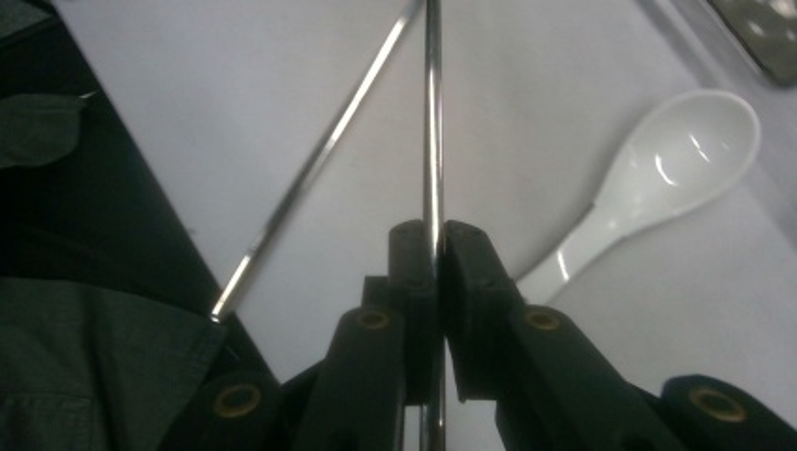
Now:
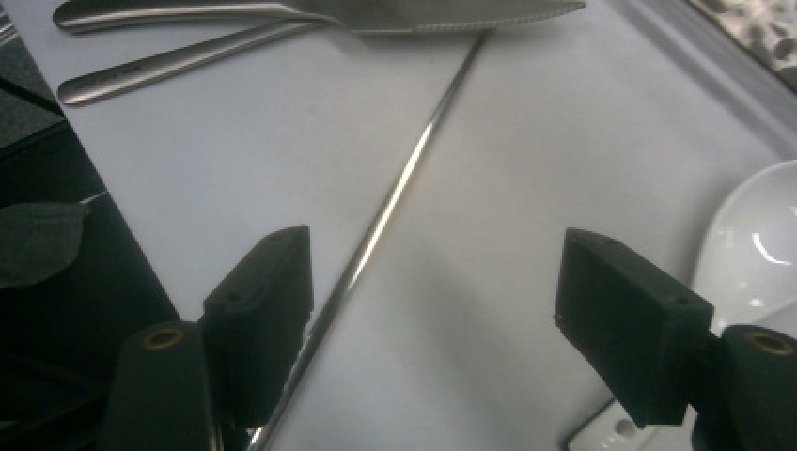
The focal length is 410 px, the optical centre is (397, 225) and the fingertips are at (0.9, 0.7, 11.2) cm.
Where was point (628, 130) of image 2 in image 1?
[572, 53]
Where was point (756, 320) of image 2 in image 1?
[641, 228]
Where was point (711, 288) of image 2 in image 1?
[612, 200]
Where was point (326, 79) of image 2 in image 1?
out of view
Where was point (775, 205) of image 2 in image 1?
[678, 131]
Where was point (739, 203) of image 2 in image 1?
[651, 127]
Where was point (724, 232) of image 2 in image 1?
[633, 152]
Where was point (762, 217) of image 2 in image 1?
[666, 140]
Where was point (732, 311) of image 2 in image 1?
[621, 219]
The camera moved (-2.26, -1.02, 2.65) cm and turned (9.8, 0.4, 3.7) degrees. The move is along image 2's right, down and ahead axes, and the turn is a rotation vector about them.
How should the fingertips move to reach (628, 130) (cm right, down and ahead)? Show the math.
In image 1: (572, 53)
Lens distortion: small
Without the rotation = (572, 53) rotated by (-9.8, -0.4, -3.7) degrees = (550, 121)
Shift in x = 550 − 628 = -78 px
Pixels from centre = 550 − 397 = 153 px
Depth = (focal length × move right − pixels from centre × move ahead) ÷ shift = (410 × (-2.26) − 153 × 2.65) ÷ (-78) = (-926.6 − 405.45) ÷ (-78) = -1332.05 ÷ (-78) = 17.1 cm
Right of the camera = (x − centre x) × depth ÷ focal length = (628 − 397) × 17.1 ÷ 410 = 9.6 cm
Down from the camera = (y − centre y) × depth ÷ focal length = (130 − 225) × 17.1 ÷ 410 = -4.0 cm
From the fingertips = (right, down, depth) − fingertips = (9.6, -4.0, 17.1) − (0.9, 0.7, 11.2) = (8.7, -4.7, 5.9) cm
Would the fingertips close on that exact spot? no
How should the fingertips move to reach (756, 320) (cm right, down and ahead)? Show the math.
In image 1: (641, 228)
Lens distortion: small
Without the rotation = (641, 228) rotated by (-9.8, -0.4, -3.7) degrees = (642, 283)
Shift in x = 642 − 756 = -114 px
Pixels from centre = 642 − 397 = 245 px
Depth = (focal length × move right − pixels from centre × move ahead) ÷ shift = (410 × (-2.26) − 245 × 2.65) ÷ (-114) = (-926.6 − 649.25) ÷ (-114) = -1575.85 ÷ (-114) = 13.8 cm
Right of the camera = (x − centre x) × depth ÷ focal length = (756 − 397) × 13.8 ÷ 410 = 12.1 cm
Down from the camera = (y − centre y) × depth ÷ focal length = (320 − 225) × 13.8 ÷ 410 = 3.2 cm
From the fingertips = (right, down, depth) − fingertips = (12.1, 3.2, 13.8) − (0.9, 0.7, 11.2) = (11.2, 2.5, 2.6) cm
Would the fingertips close on that exact spot? no
